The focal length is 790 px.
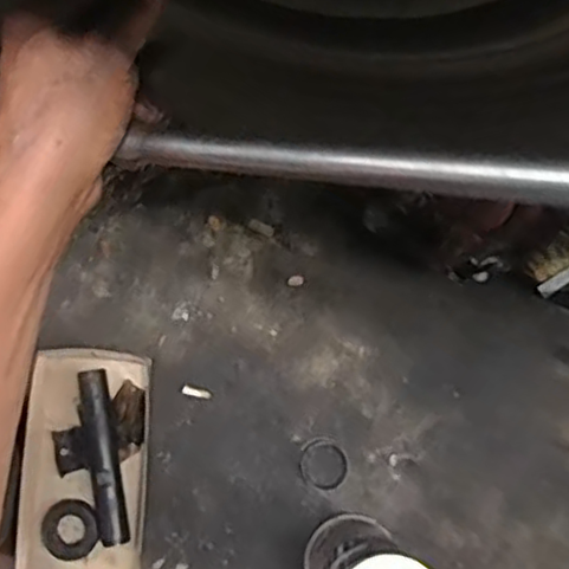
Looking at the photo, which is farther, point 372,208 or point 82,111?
point 372,208

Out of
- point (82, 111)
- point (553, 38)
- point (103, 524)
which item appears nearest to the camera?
point (82, 111)

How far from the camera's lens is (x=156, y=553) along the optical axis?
736mm

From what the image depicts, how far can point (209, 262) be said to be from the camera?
0.778 m

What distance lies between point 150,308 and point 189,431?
12.3cm

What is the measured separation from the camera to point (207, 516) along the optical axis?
0.757 m

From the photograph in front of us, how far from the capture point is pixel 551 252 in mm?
786

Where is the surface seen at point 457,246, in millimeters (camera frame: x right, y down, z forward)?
(164, -38, 779)

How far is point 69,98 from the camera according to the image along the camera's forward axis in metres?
0.324

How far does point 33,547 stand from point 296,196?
409 mm

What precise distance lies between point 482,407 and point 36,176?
577 millimetres

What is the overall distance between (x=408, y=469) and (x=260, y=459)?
140 millimetres

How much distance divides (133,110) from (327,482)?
1.606ft

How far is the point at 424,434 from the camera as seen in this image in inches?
30.84

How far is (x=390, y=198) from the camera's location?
767mm

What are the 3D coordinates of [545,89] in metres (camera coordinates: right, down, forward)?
(0.168, -0.127, 0.520)

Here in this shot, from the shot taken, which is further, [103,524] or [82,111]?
[103,524]

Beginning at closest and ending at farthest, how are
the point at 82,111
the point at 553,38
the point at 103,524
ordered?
the point at 82,111, the point at 553,38, the point at 103,524

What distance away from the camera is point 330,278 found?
2.582ft

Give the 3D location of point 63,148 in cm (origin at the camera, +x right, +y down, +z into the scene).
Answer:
(-9.3, -5.7, 32.2)

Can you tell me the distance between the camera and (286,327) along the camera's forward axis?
78.2cm

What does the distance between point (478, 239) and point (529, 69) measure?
28.8 centimetres

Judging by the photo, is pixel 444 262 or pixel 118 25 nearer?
pixel 118 25
